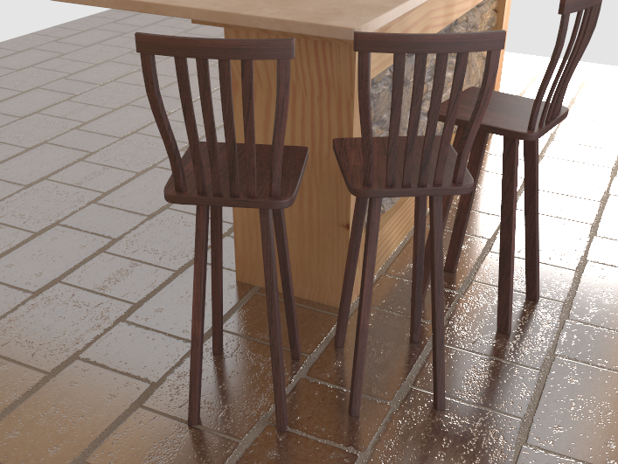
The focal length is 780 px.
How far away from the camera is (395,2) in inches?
105

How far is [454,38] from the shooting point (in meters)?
2.02

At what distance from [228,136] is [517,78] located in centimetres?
461

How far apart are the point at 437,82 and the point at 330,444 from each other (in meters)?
1.22

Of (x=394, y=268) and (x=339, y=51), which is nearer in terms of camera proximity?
(x=339, y=51)

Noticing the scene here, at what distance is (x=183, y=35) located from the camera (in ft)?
23.9

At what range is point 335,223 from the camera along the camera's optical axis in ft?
10.1

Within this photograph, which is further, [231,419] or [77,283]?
[77,283]

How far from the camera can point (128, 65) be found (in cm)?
640

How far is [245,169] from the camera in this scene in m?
2.39

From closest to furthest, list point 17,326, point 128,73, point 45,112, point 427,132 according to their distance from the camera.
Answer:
point 427,132 → point 17,326 → point 45,112 → point 128,73

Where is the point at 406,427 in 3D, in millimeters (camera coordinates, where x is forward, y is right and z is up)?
(2611, 333, -666)

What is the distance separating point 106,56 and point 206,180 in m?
4.71

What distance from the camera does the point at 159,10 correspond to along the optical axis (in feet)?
8.55

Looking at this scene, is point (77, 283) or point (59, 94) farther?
point (59, 94)

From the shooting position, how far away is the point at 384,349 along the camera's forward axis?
3000 mm

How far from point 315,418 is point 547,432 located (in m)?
0.79

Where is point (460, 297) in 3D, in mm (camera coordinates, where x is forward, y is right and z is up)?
(3334, 655, -284)

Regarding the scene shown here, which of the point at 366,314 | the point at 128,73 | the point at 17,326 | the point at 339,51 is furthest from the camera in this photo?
the point at 128,73

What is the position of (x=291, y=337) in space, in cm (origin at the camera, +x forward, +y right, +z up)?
(288, -6, -39)

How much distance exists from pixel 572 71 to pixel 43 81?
173 inches

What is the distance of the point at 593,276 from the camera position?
3495 millimetres

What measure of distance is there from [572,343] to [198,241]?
62.5 inches
